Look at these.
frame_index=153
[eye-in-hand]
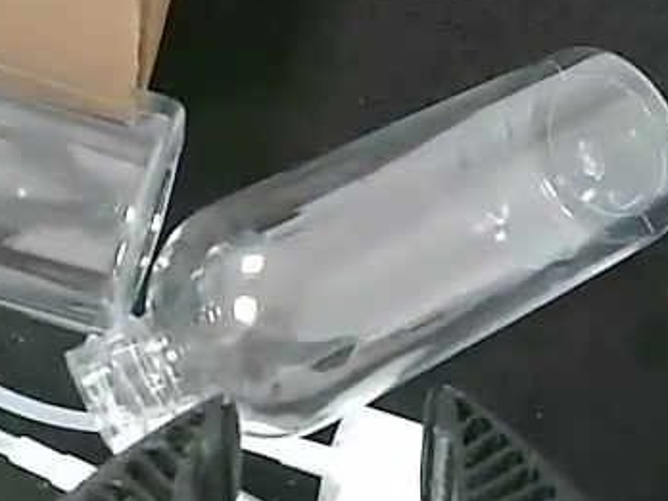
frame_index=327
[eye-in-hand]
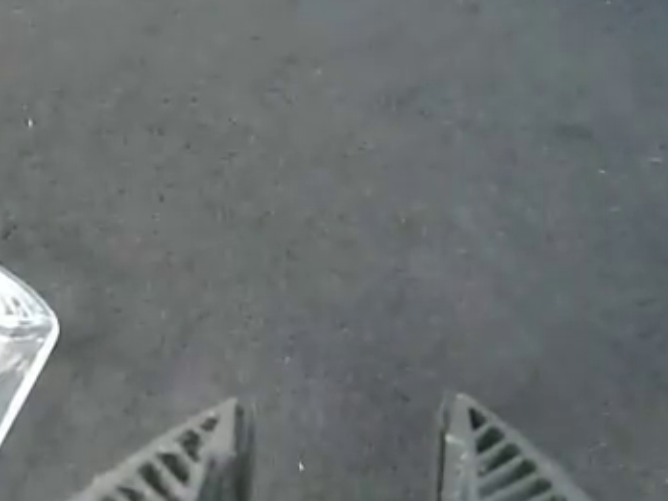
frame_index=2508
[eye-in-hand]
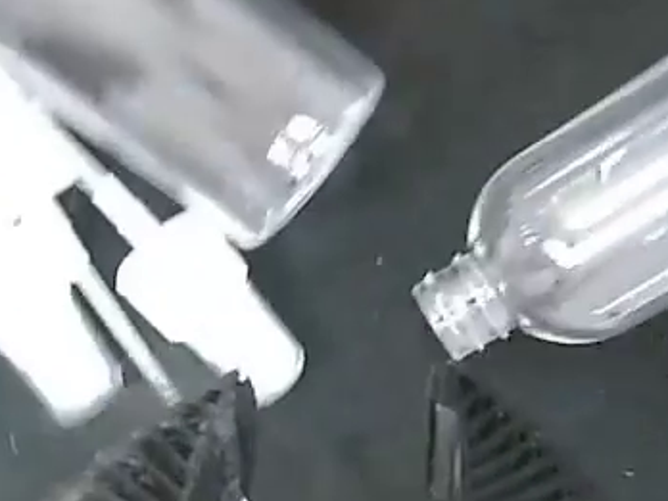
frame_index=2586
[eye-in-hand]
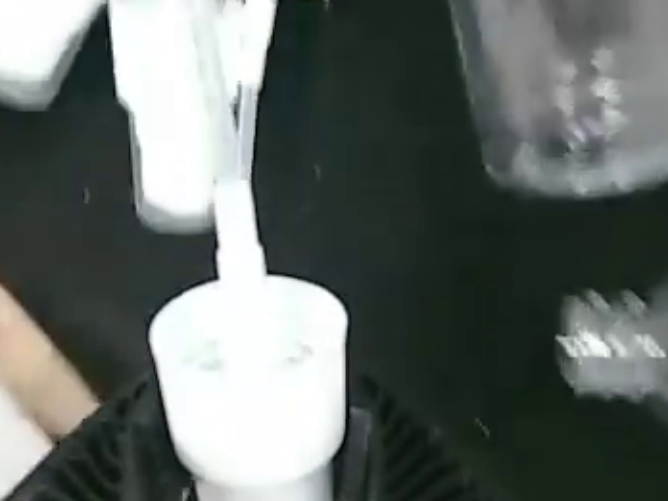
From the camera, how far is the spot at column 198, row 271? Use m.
0.191

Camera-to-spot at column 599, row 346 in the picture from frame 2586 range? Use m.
0.190

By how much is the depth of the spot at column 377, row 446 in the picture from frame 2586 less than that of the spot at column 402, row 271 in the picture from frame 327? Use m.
0.090

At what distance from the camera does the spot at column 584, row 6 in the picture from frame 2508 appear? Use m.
0.190

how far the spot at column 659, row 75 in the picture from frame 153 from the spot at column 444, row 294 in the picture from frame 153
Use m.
0.094

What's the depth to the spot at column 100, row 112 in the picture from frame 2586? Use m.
0.177

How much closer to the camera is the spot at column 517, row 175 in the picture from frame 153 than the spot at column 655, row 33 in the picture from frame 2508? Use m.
0.040

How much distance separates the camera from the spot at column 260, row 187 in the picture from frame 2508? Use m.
0.168

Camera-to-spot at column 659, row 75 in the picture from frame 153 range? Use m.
0.205

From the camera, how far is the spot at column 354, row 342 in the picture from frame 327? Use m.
0.197

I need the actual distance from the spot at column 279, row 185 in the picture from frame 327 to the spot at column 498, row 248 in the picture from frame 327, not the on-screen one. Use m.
0.056

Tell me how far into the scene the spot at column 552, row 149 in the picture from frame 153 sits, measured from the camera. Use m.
0.155

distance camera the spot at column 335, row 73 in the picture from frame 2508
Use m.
0.163

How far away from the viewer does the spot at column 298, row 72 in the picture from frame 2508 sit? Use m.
0.163

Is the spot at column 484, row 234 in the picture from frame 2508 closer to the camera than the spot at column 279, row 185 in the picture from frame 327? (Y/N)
Y.

